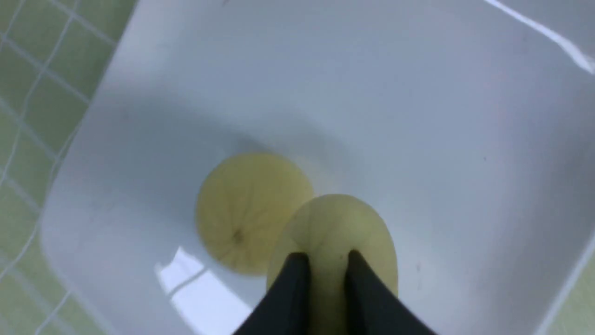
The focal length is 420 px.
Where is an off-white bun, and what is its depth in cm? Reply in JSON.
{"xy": [257, 187], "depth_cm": 17.3}
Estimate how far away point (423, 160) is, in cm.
18.3
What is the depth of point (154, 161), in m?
0.24
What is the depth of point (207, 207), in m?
0.17
